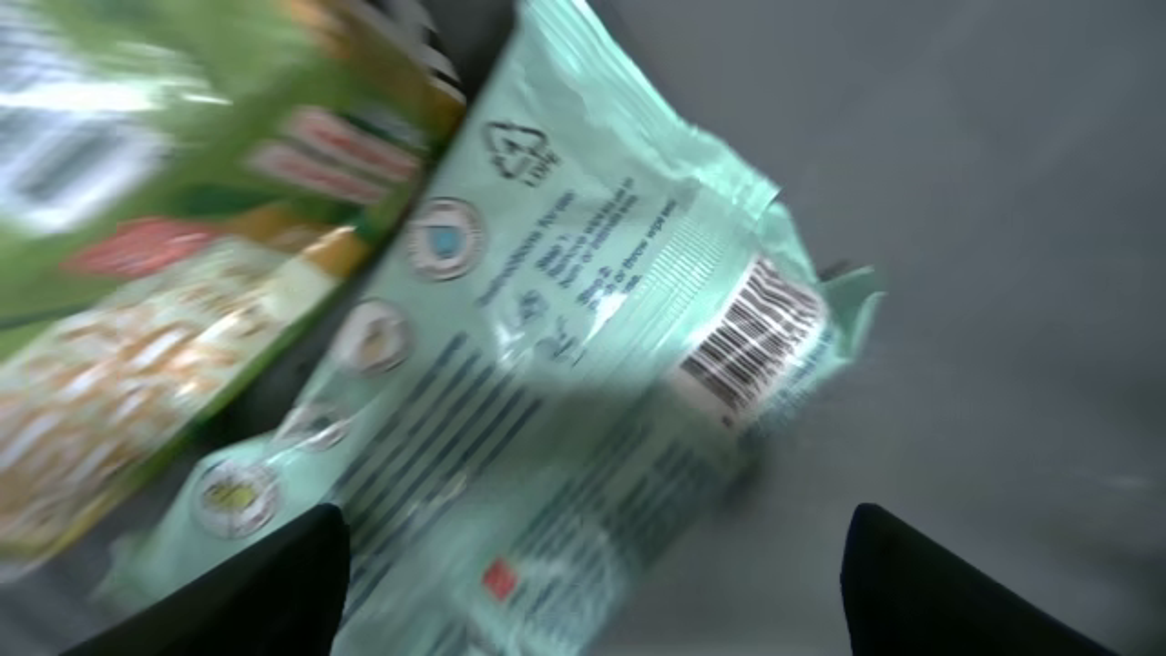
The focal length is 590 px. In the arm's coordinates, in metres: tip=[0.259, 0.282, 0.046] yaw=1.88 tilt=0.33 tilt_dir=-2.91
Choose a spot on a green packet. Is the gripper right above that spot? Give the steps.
Green packet: at (228, 126)
Going straight down, the gripper lands at: (578, 532)
Gap right in the picture ≈ -0.038 m
Gap up in the picture ≈ 0.058 m
Picture right, in the arm's axes = (cos(yaw), sin(yaw)) = (cos(1.88), sin(1.88)) = (-0.304, 0.953)
Picture up, in the arm's axes = (-sin(yaw), cos(yaw)) = (-0.953, -0.304)
Move = gap right * picture right + gap up * picture up = -0.038 * (-0.304, 0.953) + 0.058 * (-0.953, -0.304) = (-0.044, -0.054) m
New position = tip + move = (0.259, 0.282) + (-0.044, -0.054) = (0.215, 0.228) m
Distance to move = sqrt((-0.044)^2 + (-0.054)^2) = 0.070 m
Lined up (within 0.02 m)? 0.070 >= 0.02, so no
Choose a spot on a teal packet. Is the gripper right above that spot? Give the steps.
Teal packet: at (596, 328)
Going straight down, the gripper lands at: (578, 532)
Gap right in the picture ≈ 0.002 m
Gap up in the picture ≈ 0.034 m
Picture right, in the arm's axes = (cos(yaw), sin(yaw)) = (cos(1.88), sin(1.88)) = (-0.304, 0.953)
Picture up, in the arm's axes = (-sin(yaw), cos(yaw)) = (-0.953, -0.304)
Move = gap right * picture right + gap up * picture up = 0.002 * (-0.304, 0.953) + 0.034 * (-0.953, -0.304) = (-0.033, -0.008) m
New position = tip + move = (0.259, 0.282) + (-0.033, -0.008) = (0.226, 0.274) m
Distance to move = sqrt((-0.033)^2 + (-0.008)^2) = 0.034 m
Lined up (within 0.02 m)? 0.034 >= 0.02, so no
